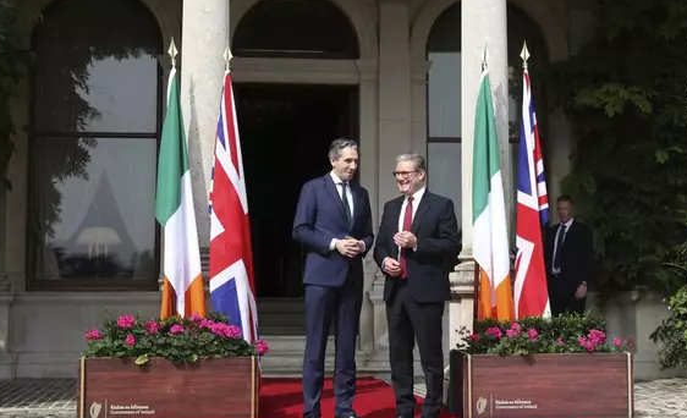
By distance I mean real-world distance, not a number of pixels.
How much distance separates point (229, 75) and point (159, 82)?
4569mm

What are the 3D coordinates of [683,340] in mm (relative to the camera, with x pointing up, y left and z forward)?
(-1481, -3837, 11985)

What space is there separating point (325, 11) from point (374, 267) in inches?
135

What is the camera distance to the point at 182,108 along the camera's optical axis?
952 centimetres

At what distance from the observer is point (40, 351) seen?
12.9m

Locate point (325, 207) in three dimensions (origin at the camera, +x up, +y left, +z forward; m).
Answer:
(0.01, 0.14, 8.09)

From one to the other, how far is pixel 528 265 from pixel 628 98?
4218 millimetres

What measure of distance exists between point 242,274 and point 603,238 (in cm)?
573

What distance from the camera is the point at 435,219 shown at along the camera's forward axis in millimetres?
8203

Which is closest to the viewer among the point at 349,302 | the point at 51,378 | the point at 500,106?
the point at 349,302

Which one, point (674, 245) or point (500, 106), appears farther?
point (674, 245)

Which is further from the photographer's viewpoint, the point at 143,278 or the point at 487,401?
the point at 143,278

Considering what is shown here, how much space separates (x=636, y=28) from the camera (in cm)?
1306

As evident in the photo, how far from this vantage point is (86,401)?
8.13 m

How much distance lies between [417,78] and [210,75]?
478 cm

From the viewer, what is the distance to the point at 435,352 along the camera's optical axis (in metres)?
8.14

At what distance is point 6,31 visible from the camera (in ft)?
37.3

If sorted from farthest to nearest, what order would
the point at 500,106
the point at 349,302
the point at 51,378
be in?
the point at 51,378, the point at 500,106, the point at 349,302

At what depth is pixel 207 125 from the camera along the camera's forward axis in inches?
373

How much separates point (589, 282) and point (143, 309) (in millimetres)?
5400

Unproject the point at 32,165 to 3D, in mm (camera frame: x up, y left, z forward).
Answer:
(547, 3920, 13308)

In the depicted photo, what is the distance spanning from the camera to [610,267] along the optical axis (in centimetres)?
1281
